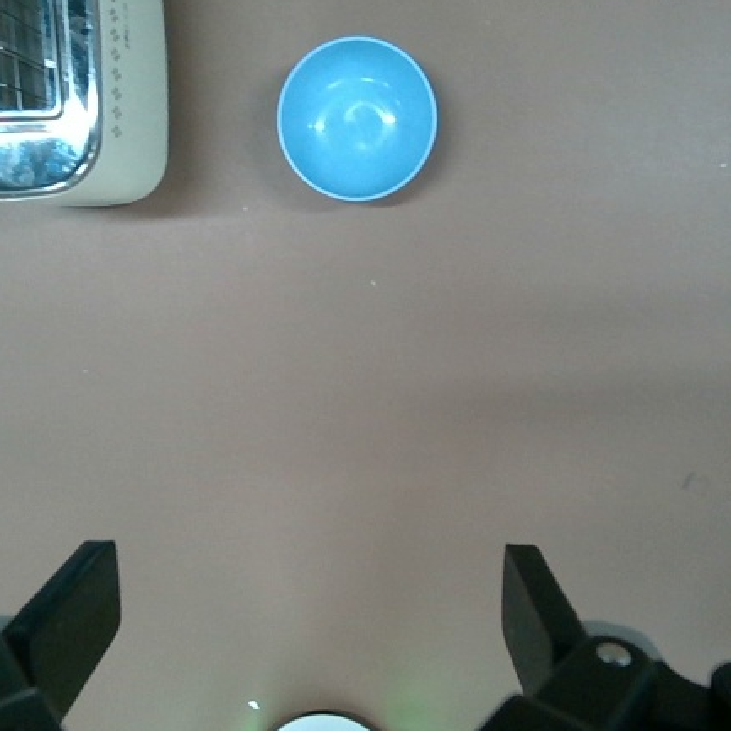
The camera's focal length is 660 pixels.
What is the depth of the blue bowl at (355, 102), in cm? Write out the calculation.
Actual size ≈ 13.7 cm
Edges: (357, 36), (357, 200)
Size in pixels = 200 - 36 = 164 px
Depth = focal length × actual size / size in pixels = 660 × 13.7 / 164 = 55.1 cm
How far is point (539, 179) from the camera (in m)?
0.61
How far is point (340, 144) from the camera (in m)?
0.59
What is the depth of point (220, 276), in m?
0.63
